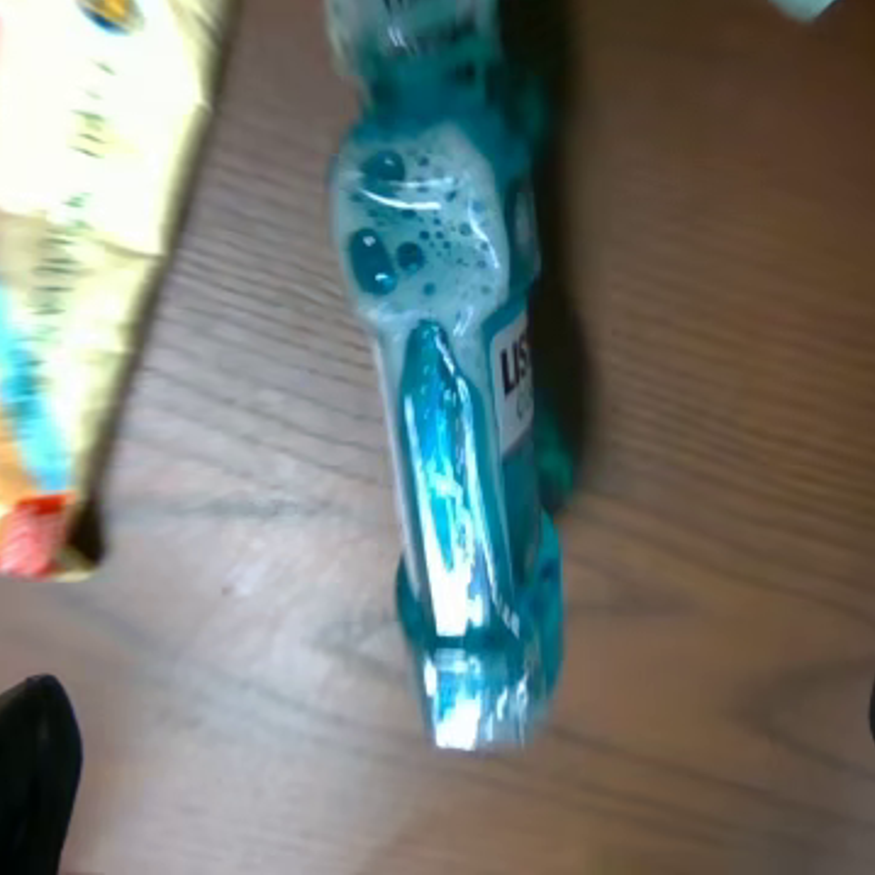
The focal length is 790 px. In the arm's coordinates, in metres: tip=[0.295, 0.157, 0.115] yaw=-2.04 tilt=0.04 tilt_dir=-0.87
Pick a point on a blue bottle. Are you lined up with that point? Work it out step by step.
Blue bottle: at (452, 459)
Going straight down, the gripper lands at: (444, 482)
Gap right in the picture ~ 0.002 m
Gap up in the picture ~ 0.005 m
Picture right, in the arm's axes = (cos(yaw), sin(yaw)) = (cos(-2.04), sin(-2.04)) = (-0.452, -0.892)
Picture up, in the arm's axes = (-sin(yaw), cos(yaw)) = (0.892, -0.452)
Move = gap right * picture right + gap up * picture up = 0.002 * (-0.452, -0.892) + 0.005 * (0.892, -0.452) = (0.004, -0.004) m
Target = tip + move = (0.295, 0.157) + (0.004, -0.004) = (0.299, 0.153) m
Distance to move = sqrt(0.004**2 + (-0.004)**2) = 0.006 m
Lined up (within 0.02 m)? 0.006 < 0.02, so yes
